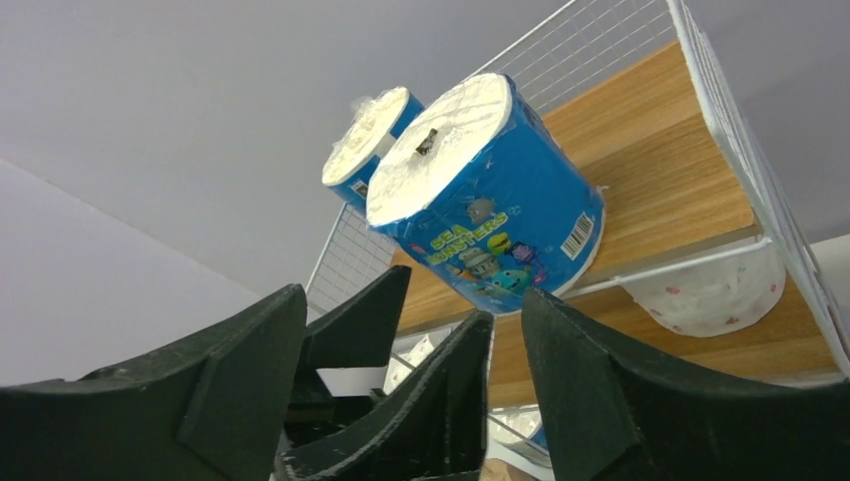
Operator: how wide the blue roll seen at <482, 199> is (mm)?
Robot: 95 mm
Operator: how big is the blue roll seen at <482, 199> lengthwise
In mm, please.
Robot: 139 mm
